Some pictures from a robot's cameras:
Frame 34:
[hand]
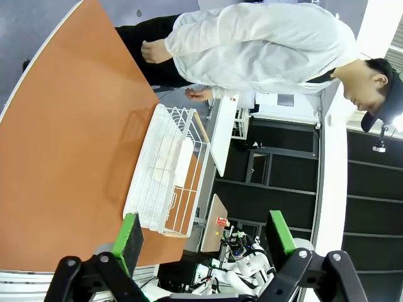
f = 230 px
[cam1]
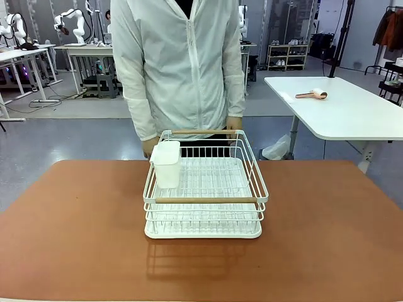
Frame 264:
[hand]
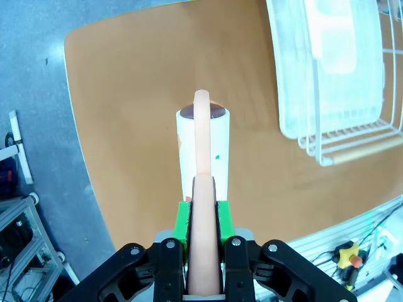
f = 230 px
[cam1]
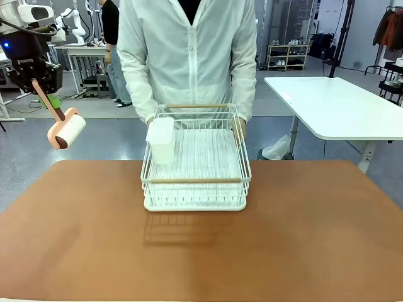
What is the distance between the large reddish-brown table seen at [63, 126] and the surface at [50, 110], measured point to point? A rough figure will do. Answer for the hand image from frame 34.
Roughly 5cm.
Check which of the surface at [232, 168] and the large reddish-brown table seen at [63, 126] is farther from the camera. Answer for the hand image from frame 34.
The surface at [232, 168], I'd say.
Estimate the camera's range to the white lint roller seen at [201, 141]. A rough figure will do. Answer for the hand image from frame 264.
Depth: 15cm.
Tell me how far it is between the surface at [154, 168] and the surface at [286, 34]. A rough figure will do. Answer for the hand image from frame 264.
It's about 40cm.
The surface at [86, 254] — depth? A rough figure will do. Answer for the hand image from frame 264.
Its depth is about 129cm.
